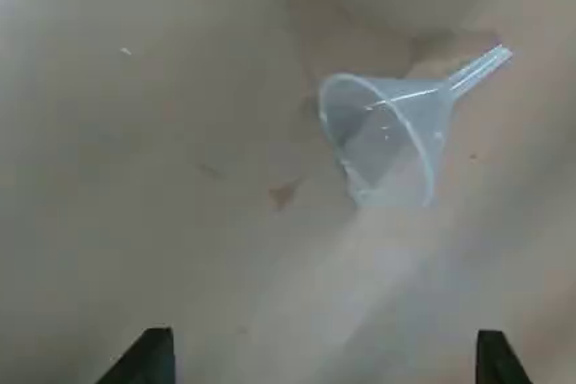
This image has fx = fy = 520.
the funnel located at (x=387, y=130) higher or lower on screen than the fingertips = higher
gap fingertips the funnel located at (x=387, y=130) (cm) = 20
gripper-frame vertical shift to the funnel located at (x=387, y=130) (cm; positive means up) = 5
